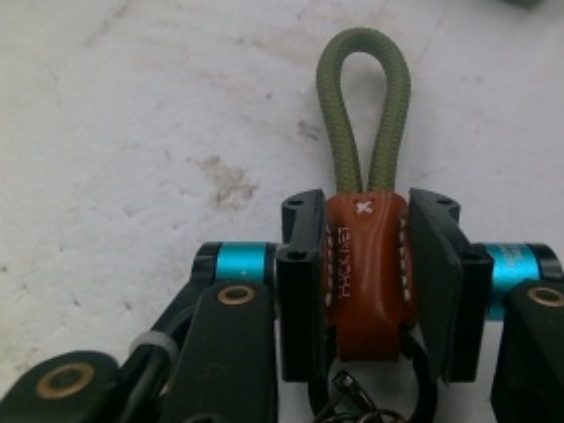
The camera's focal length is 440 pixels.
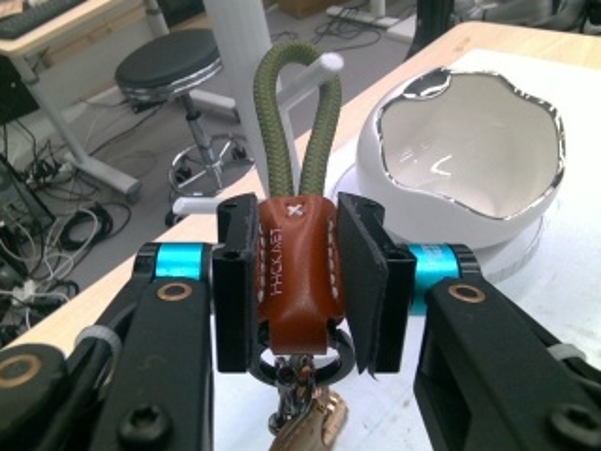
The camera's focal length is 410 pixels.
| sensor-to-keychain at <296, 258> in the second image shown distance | 3.8 in |
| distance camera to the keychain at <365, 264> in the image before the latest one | 3.5 in |
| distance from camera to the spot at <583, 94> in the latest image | 17.7 in |
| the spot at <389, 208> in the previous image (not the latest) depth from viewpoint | 3.8 in |
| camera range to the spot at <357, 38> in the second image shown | 83.4 in |
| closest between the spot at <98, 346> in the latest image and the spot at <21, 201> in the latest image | the spot at <98, 346> in the latest image |
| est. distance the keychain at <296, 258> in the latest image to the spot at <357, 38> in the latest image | 88.9 in |
